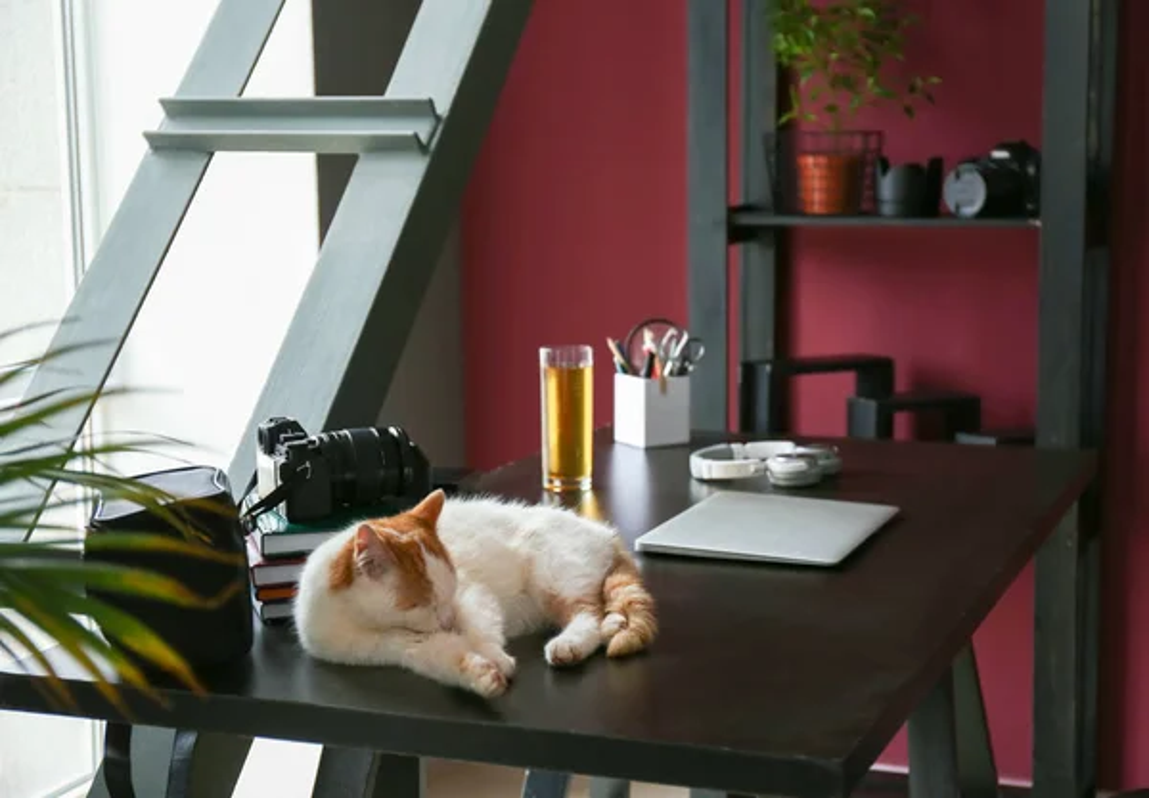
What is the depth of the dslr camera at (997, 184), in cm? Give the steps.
Opposite edges: (943, 182), (1039, 181)
Real size parallel to the image plane ≈ 18.8 cm
Size in the image = sqrt((1039 - 943)^2 + (182 - 181)^2) = 96 px
Focal length ≈ 1670 px
Distance = focal length * real size / size in the image = 1670 * 18.8 / 96 = 327.0 cm
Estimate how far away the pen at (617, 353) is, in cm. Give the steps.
Opposite edges: (611, 337), (626, 374)
Real size parallel to the image plane ≈ 6.3 cm
Size in the image = sqrt((626 - 611)^2 + (374 - 337)^2) = 40 px
Distance = focal length * real size / size in the image = 1670 * 6.3 / 40 = 263.0 cm
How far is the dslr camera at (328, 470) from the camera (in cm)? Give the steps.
Opposite edges: (257, 468), (431, 483)
Real size parallel to the image plane ≈ 17.0 cm
Size in the image = sqrt((431 - 257)^2 + (483 - 468)^2) = 175 px
Distance = focal length * real size / size in the image = 1670 * 17.0 / 175 = 162.2 cm
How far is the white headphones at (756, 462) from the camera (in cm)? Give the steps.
Opposite edges: (689, 462), (841, 462)
Real size parallel to the image plane ≈ 21.1 cm
Size in the image = 841 - 689 = 152 px
Distance = focal length * real size / size in the image = 1670 * 21.1 / 152 = 231.8 cm
